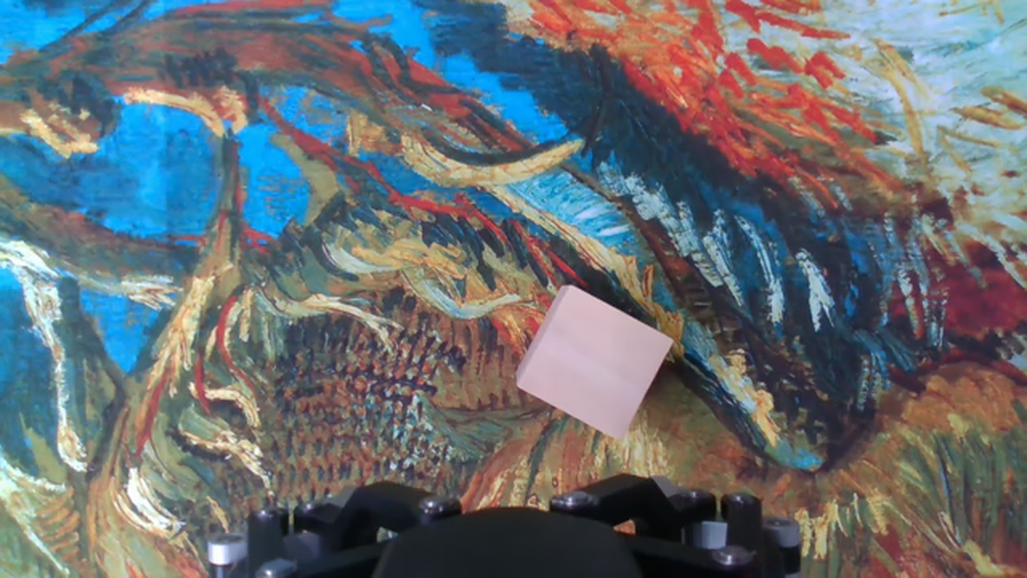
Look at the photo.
[request] Could you tell me the width of the block near x=597, y=352? Give it in cm. Don't use digits.
[reply] Six centimetres.
[request] From this vantage point, how far off is the block near x=597, y=352? Give it in cm. Don't use digits.
[reply] Thirty-six centimetres.
